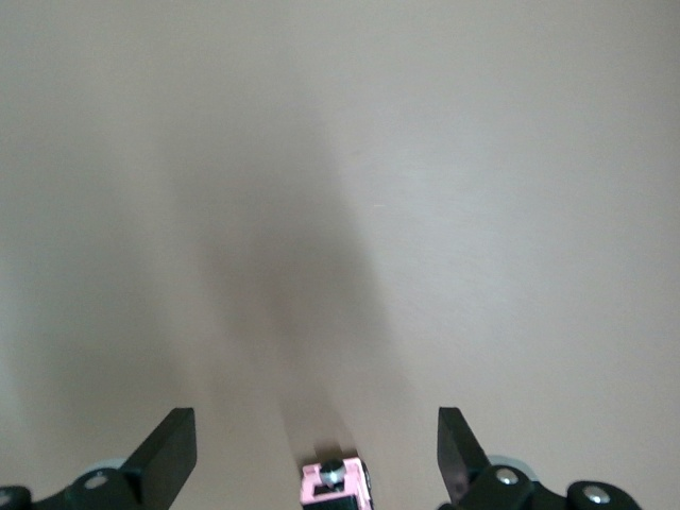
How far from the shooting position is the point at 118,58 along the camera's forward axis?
340 mm

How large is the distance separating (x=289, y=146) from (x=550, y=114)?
209 millimetres

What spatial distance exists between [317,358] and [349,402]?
0.152ft

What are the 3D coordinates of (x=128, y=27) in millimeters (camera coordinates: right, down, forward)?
(-178, -192, 337)

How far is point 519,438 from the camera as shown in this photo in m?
0.345

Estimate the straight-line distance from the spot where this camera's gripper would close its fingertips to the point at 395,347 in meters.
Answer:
0.189

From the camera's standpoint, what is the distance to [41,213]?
35.5 centimetres

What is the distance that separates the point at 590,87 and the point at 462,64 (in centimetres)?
10.0

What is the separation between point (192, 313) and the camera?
0.354 metres

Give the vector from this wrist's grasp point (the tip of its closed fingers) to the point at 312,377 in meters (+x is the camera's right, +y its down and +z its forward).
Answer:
(-0.016, 0.039, 0.187)

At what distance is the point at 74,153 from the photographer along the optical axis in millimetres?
349

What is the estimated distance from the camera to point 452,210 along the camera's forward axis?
0.333m

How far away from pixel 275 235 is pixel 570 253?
0.240m

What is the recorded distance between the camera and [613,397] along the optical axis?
33.7cm

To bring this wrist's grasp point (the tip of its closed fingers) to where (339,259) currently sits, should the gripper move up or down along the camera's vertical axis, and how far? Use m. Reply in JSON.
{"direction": "up", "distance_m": 0.062}

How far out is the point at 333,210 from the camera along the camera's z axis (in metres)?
0.339

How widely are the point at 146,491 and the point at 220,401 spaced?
0.256m

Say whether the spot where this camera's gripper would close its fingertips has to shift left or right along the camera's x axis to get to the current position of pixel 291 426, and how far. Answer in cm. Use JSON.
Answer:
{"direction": "left", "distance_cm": 3.5}

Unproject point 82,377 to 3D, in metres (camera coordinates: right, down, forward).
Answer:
(-0.234, 0.106, 0.366)

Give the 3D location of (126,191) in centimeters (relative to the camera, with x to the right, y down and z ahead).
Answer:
(-18.4, -5.8, 34.8)

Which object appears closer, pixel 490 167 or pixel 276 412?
pixel 490 167

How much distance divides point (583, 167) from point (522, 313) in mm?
126

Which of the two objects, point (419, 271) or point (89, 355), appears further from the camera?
point (89, 355)

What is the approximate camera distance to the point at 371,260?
0.340 m
